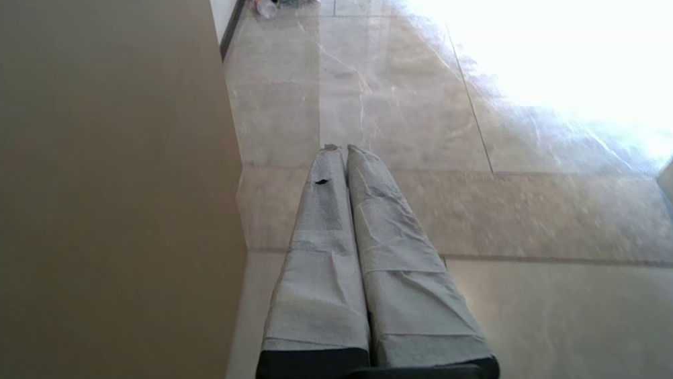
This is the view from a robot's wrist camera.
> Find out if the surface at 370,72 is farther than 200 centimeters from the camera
no
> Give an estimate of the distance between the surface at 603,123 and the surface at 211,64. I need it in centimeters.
That's roughly 105.6 centimeters.
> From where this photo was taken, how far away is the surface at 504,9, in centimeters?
Close to 168.3 centimeters.
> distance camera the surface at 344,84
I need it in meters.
Roughly 1.332 meters.
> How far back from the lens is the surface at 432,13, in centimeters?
Maybe 165.7 centimeters.
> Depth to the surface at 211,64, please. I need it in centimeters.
Roughly 69.7 centimeters.
